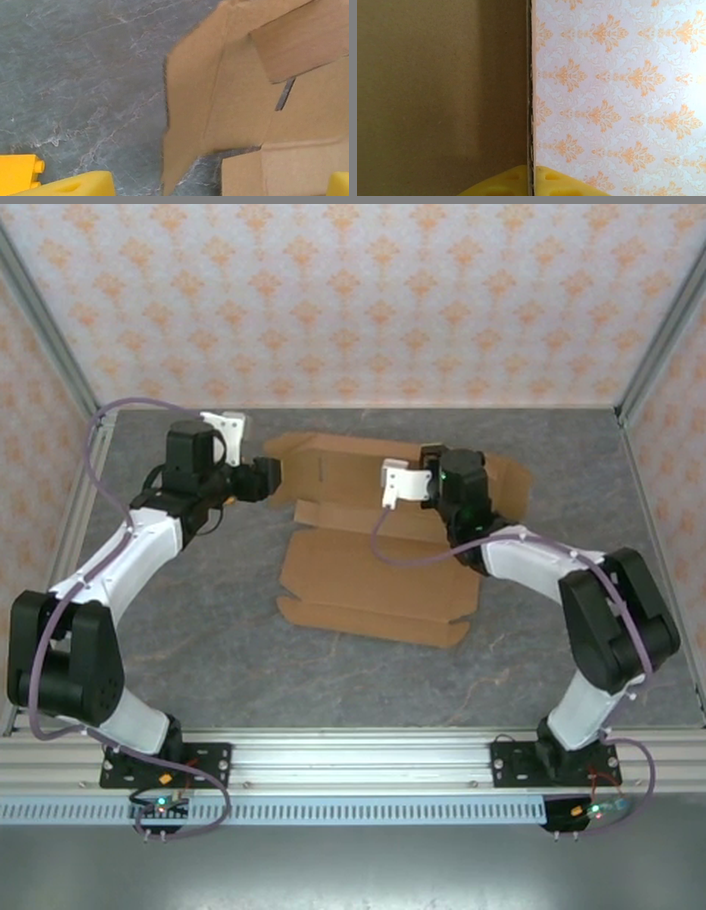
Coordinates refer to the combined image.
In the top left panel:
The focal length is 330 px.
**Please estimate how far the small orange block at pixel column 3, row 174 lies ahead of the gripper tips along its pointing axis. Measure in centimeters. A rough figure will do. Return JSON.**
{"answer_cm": 10}

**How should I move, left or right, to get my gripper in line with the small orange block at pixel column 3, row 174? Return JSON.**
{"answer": "left"}

